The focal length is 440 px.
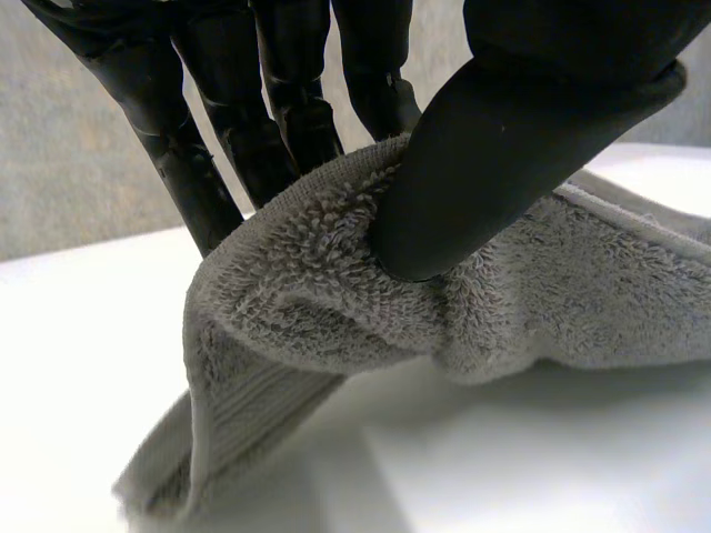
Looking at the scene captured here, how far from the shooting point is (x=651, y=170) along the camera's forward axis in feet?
2.195

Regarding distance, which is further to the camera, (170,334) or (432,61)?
(432,61)

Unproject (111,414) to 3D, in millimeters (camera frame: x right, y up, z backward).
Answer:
(-147, -87, -260)

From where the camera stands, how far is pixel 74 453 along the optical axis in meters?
0.233

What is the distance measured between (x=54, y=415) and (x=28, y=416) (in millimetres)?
18

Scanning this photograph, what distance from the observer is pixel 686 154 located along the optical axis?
28.84 inches

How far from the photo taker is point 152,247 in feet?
1.936

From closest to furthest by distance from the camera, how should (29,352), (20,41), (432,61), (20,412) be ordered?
(20,412) → (29,352) → (20,41) → (432,61)

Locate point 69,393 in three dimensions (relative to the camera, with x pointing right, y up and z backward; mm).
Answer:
(-189, -81, -284)

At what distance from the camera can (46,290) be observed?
478 mm

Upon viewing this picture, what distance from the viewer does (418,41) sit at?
2.311 feet

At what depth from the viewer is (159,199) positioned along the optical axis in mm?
655

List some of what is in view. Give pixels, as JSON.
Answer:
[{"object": "towel", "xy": [333, 289]}]

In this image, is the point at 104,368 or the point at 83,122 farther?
the point at 83,122

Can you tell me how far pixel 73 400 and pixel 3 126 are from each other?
48.5cm

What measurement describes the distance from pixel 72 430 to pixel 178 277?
23.5cm

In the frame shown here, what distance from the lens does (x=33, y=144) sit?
58.2 centimetres

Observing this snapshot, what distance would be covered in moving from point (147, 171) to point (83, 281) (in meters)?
0.215
